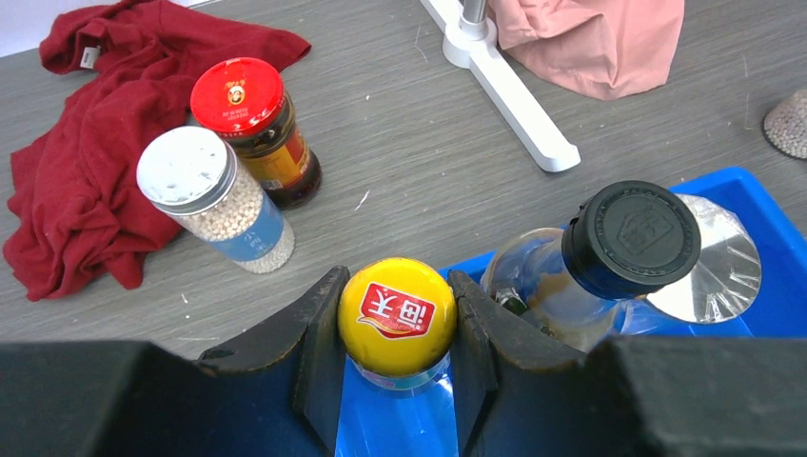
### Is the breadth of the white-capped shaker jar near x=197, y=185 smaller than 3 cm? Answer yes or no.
no

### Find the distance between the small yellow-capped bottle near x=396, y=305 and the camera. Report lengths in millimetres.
113 mm

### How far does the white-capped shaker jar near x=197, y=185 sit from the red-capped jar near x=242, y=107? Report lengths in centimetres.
6.9 cm

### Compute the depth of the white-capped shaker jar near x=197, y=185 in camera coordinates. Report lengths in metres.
0.246 m

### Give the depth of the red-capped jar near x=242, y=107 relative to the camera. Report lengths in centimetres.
28.1 cm

